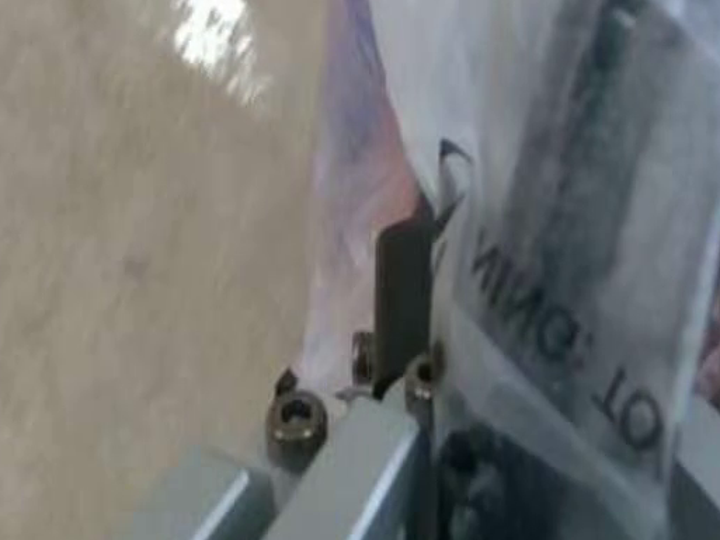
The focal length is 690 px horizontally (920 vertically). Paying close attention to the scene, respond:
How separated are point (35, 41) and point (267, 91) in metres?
0.154

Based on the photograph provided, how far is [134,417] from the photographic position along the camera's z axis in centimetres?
48.2

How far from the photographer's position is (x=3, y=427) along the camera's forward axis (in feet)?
1.600

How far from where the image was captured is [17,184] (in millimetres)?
472

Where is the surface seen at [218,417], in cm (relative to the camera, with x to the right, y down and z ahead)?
(-9.5, 7.5, 47.9)

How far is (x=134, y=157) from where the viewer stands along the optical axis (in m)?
0.466

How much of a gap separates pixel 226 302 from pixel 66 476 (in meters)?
0.143

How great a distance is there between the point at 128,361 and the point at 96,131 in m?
0.119

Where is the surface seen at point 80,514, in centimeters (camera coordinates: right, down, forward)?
(-19.1, 12.5, 49.1)

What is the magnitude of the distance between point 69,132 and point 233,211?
0.116m

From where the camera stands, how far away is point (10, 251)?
18.79 inches

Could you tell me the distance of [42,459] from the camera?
0.489m

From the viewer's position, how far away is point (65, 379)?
0.484 metres

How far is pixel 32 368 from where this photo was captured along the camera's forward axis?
48.4cm

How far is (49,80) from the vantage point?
0.461 metres

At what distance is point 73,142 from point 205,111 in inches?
3.55

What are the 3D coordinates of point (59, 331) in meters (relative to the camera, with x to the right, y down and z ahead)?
(-0.203, 0.031, 0.481)

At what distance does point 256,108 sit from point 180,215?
0.246 feet
